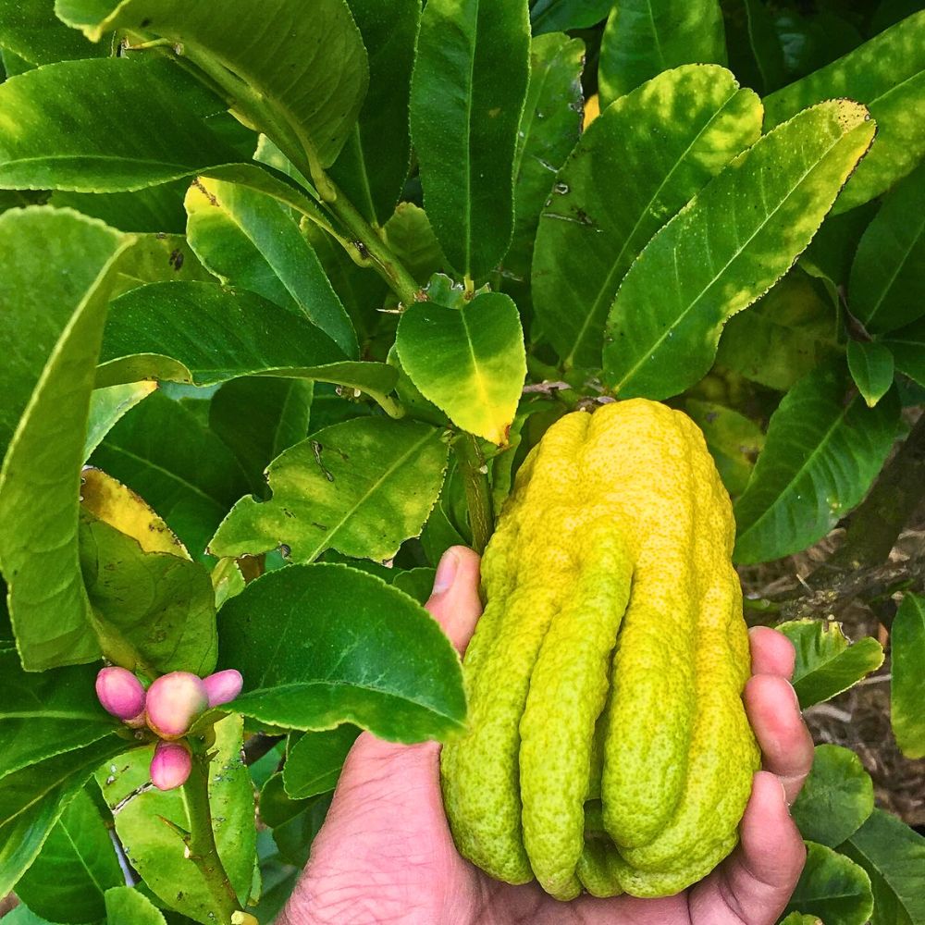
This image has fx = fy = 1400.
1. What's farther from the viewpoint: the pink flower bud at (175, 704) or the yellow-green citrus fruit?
Farther: the yellow-green citrus fruit
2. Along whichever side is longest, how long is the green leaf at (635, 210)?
That's around 107 millimetres.
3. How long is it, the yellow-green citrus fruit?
Roughly 149 millimetres at its longest.
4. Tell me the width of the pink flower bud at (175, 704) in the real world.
The pink flower bud at (175, 704): about 14 millimetres.
